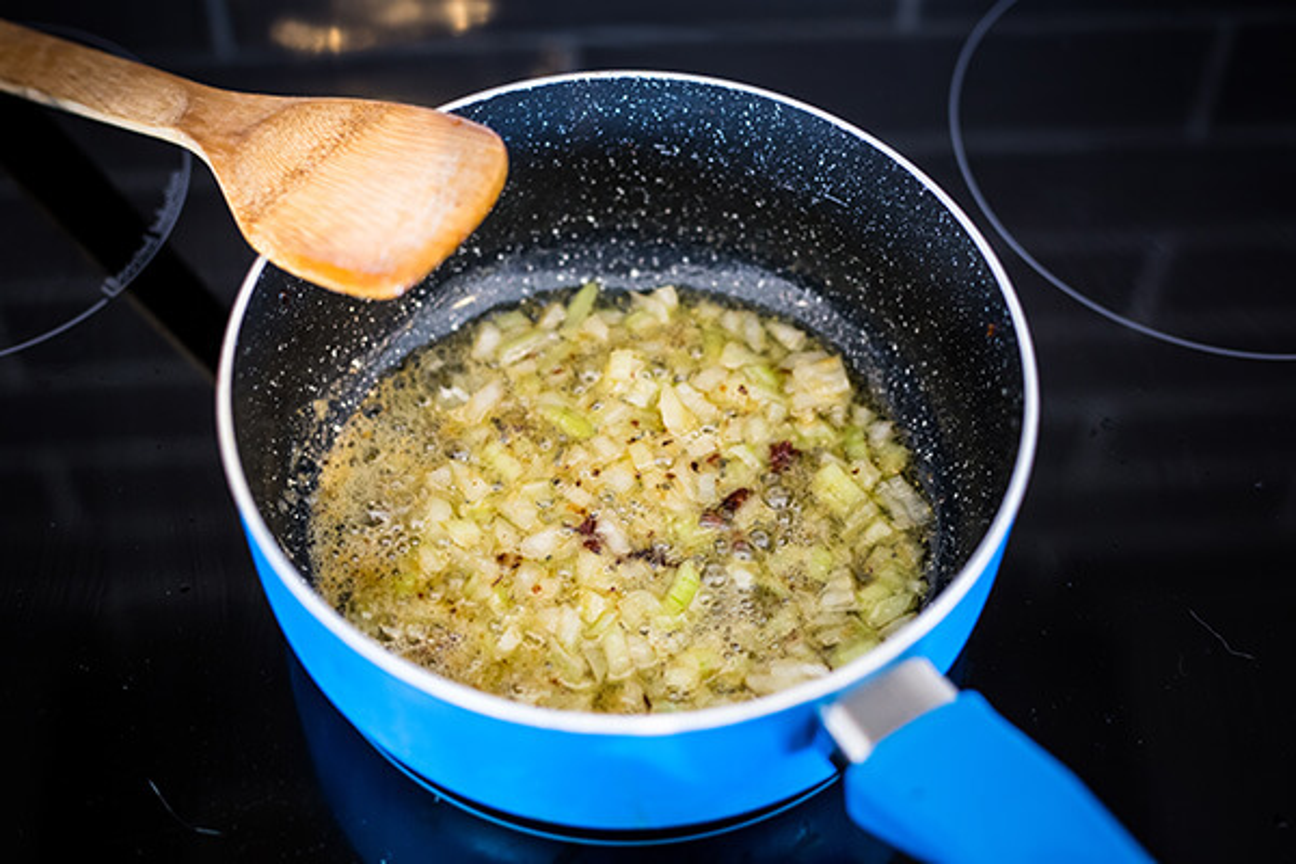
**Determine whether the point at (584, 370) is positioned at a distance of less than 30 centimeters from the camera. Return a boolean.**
false

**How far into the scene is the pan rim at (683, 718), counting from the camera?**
The camera is separated from the pan rim at (683, 718) by 38.4 centimeters.

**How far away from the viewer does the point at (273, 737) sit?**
The point at (273, 737) sits 46.0 centimeters from the camera.

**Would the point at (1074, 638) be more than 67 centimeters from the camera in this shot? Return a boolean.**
false

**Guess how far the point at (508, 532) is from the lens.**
The camera depth at the point at (508, 532) is 49.2 centimeters.

